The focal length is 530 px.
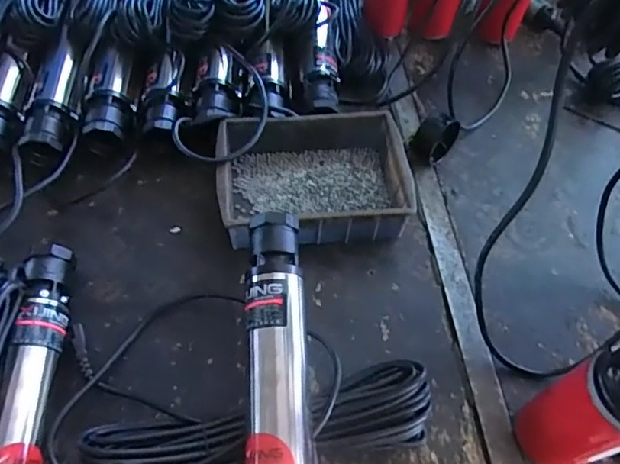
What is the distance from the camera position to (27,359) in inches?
21.47

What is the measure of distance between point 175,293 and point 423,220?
0.35 m

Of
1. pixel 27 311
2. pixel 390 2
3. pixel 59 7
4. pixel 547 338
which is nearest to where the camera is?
pixel 27 311

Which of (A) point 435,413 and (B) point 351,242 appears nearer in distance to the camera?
(A) point 435,413

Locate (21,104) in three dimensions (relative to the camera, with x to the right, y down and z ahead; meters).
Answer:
(-0.426, -0.188, 0.779)

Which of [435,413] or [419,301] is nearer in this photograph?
[435,413]

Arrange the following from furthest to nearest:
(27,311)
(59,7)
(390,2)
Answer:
1. (390,2)
2. (59,7)
3. (27,311)

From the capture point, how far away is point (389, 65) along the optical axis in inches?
35.07

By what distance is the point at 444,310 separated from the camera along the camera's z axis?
0.66 metres

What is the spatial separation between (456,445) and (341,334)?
0.574 feet

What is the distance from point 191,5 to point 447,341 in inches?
23.92

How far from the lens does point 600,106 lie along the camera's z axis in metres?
0.90

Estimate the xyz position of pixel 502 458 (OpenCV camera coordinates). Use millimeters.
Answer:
(208, 245, 571)

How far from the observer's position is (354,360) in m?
0.62

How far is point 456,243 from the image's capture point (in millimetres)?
718

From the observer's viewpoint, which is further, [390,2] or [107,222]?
[390,2]

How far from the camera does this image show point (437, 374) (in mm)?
616

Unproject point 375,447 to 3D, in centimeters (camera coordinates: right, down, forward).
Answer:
(6.8, 22.6, 55.3)

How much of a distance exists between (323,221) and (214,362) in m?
0.22

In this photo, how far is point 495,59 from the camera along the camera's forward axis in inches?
37.39

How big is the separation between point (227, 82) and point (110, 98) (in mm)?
170

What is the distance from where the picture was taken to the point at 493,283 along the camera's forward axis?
69.3 cm

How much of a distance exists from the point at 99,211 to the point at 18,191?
10.5cm
